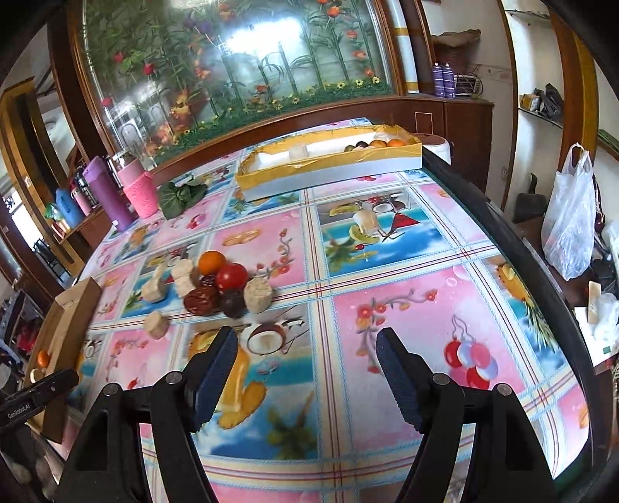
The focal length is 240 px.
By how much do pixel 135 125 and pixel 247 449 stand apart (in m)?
1.716

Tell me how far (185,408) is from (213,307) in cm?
15.0

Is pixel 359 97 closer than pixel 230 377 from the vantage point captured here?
No

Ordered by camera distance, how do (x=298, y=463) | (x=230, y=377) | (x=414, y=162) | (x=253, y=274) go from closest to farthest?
(x=298, y=463) → (x=230, y=377) → (x=253, y=274) → (x=414, y=162)

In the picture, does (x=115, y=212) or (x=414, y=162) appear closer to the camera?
(x=414, y=162)

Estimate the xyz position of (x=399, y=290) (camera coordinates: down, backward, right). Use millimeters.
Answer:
(19, -186, 77)

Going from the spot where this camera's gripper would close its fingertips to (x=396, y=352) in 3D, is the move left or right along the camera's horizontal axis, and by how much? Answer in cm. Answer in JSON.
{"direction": "right", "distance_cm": 3.3}

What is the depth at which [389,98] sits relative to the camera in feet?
3.307

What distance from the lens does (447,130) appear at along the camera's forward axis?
3.294 ft

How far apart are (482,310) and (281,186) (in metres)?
0.303

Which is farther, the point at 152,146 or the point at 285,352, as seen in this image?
the point at 152,146

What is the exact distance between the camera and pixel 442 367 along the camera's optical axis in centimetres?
13.0

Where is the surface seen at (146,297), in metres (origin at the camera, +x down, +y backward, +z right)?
(0.037, -0.241, -0.195)

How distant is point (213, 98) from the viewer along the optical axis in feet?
3.381

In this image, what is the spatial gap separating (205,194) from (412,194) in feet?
1.303

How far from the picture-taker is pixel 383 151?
30.0cm

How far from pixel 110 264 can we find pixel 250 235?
0.360 metres

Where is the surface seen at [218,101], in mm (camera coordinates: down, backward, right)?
(-952, -1053, -500)

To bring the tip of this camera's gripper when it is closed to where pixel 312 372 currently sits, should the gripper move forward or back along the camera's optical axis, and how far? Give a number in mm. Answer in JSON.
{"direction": "forward", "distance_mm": 27}

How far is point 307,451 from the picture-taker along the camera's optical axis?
114 millimetres

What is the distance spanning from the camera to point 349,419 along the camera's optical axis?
12.4 centimetres

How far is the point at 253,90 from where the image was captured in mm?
1038

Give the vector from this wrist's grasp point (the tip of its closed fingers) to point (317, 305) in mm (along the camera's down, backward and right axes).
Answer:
(-5, -68, 8)

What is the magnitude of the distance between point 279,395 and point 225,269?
0.127m

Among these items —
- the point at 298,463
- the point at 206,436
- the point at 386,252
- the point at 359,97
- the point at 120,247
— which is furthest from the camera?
the point at 359,97

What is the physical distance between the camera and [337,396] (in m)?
0.138

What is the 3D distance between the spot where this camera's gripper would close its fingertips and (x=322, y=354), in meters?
0.046
